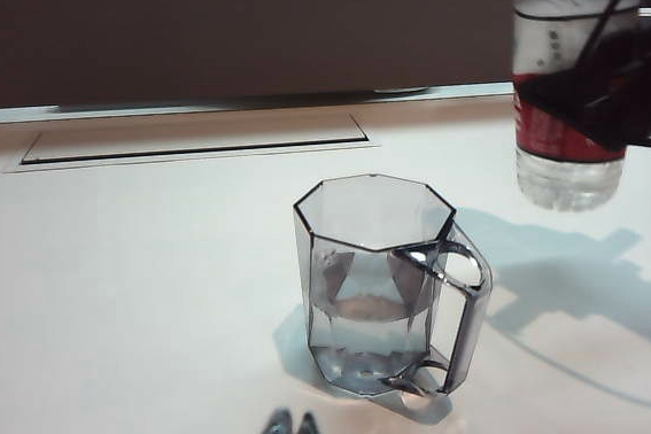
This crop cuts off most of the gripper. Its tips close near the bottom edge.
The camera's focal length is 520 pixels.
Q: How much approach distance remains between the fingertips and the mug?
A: About 143 millimetres, forward only.
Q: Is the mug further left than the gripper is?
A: no
